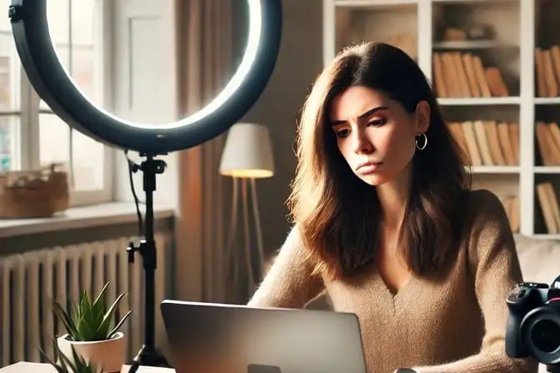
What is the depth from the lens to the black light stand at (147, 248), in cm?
150.2
